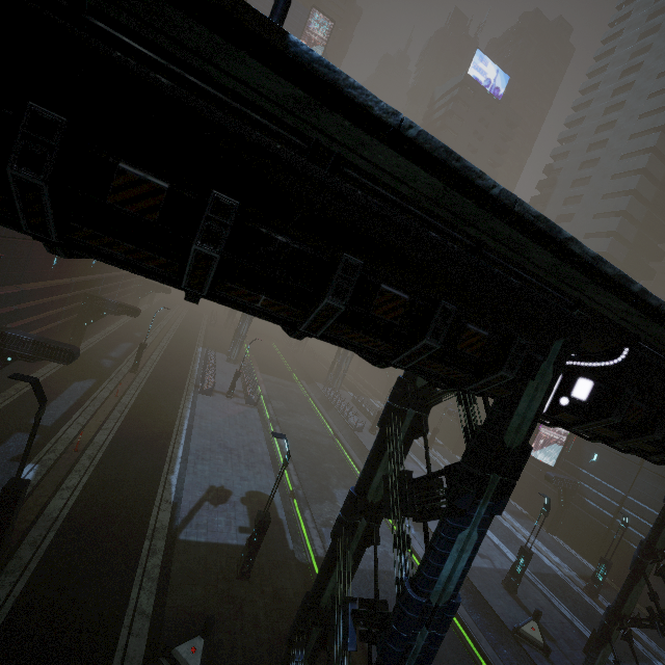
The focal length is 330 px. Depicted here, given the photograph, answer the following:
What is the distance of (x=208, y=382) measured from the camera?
2852cm

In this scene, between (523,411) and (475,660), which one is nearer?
(523,411)

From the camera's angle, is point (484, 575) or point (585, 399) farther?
point (484, 575)

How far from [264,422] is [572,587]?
2387 cm

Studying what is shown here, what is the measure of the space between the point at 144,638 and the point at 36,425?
6.76 metres

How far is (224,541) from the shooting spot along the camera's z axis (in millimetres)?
13695

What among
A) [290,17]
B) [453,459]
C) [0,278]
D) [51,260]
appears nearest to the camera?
[0,278]

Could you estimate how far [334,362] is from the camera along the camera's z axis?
4553 centimetres

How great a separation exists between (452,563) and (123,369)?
27183 mm

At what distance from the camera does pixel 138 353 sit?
25.5m

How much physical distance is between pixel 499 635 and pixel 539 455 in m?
19.6

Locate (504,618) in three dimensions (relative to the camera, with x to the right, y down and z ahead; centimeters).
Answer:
(816, 1359, 1578)

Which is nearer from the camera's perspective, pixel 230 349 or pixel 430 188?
pixel 430 188

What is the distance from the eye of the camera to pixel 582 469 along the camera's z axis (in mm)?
27531

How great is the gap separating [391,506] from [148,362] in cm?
2847

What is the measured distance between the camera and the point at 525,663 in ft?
46.4

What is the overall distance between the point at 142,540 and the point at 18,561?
3.44m

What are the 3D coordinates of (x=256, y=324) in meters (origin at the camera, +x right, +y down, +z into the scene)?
(-17.59, -1.79, 76.56)

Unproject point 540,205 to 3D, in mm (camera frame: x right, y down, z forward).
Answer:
(36713, -22430, 58594)

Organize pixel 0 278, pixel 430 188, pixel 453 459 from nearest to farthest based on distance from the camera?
pixel 430 188 < pixel 0 278 < pixel 453 459

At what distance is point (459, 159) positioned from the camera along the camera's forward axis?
8.67ft

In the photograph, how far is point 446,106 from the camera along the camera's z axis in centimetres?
6894

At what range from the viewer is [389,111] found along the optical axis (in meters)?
2.39
